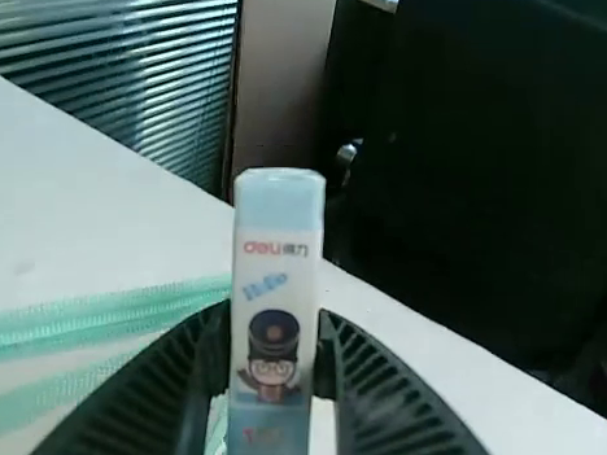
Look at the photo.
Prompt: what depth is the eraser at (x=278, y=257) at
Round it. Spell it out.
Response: twelve centimetres

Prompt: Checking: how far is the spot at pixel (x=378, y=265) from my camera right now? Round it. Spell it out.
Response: ninety-six centimetres

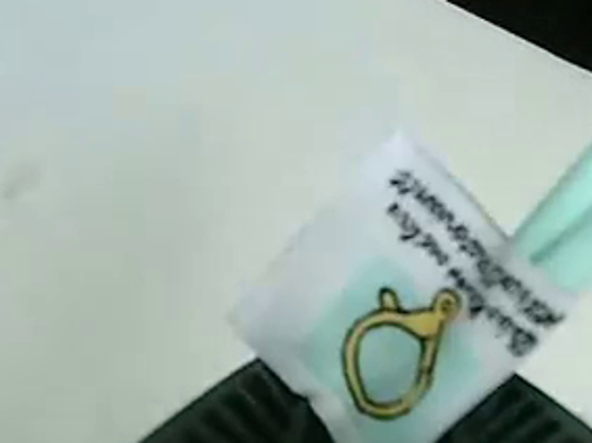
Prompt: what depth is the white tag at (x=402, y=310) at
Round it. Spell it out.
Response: eleven centimetres

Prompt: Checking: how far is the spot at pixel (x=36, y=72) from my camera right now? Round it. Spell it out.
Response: forty-seven centimetres

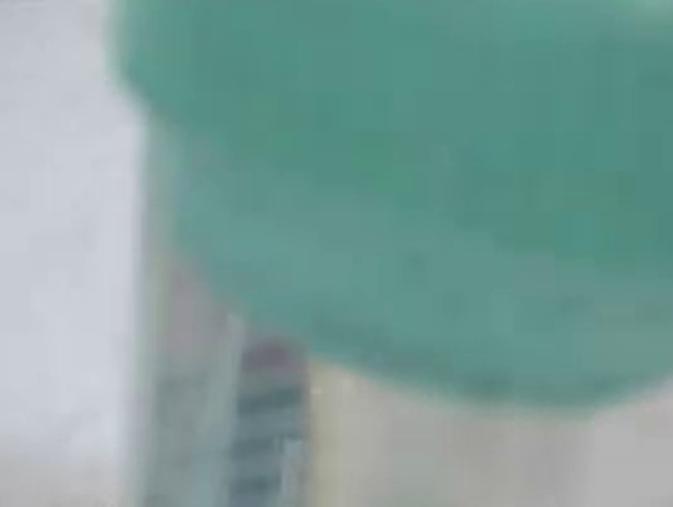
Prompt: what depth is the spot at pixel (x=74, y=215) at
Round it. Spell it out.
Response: thirty-seven centimetres

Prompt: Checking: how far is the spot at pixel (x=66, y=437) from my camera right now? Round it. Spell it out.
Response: thirty centimetres

